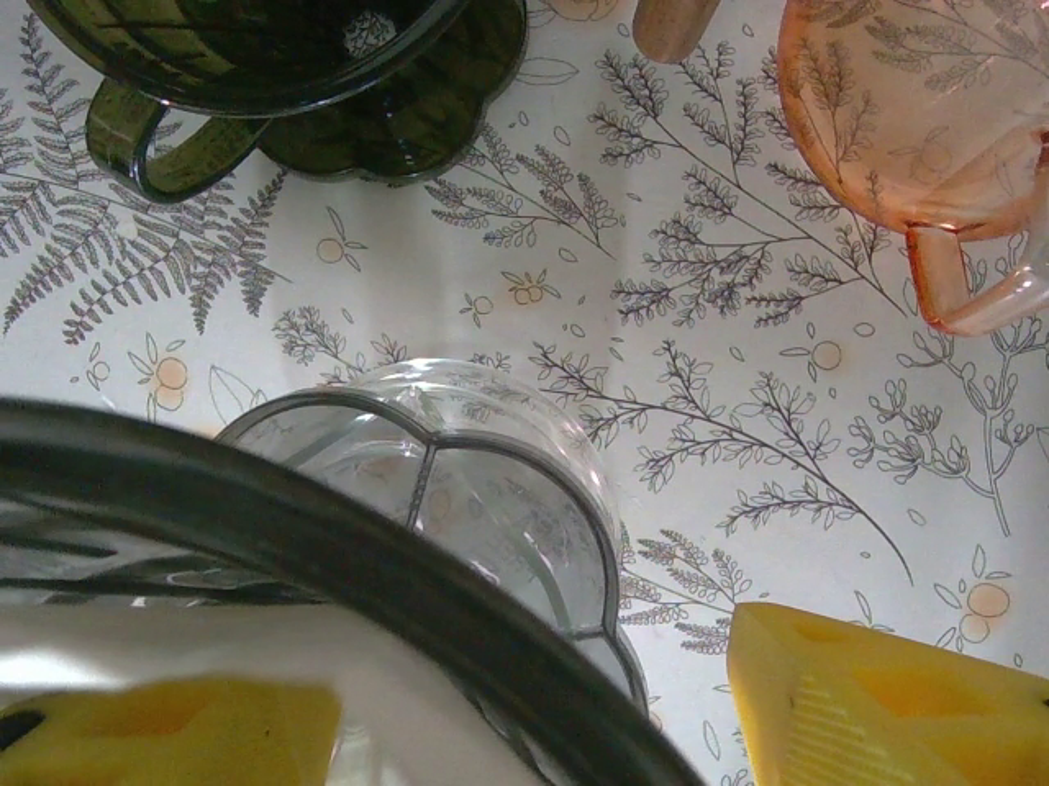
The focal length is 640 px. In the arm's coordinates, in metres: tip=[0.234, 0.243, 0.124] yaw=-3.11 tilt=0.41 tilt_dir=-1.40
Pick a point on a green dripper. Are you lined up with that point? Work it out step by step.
Green dripper: at (246, 49)
Where the gripper would land: (554, 492)
Gap right in the picture ≈ -0.076 m
Gap up in the picture ≈ 0.123 m
Picture right, in the arm's axes = (cos(yaw), sin(yaw)) = (cos(-3.11), sin(-3.11)) = (-1.000, -0.032)
Picture up, in the arm's axes = (-sin(yaw), cos(yaw)) = (0.032, -1.000)
Move = gap right · picture right + gap up · picture up = -0.076 · (-1.000, -0.032) + 0.123 · (0.032, -1.000) = (0.080, -0.121) m
Goal = tip + move = (0.234, 0.243) + (0.080, -0.121) = (0.314, 0.122) m
Distance to move = √(0.080² + (-0.121)²) = 0.145 m
Lined up (within 0.02 m)? 0.145 ≥ 0.02, so no
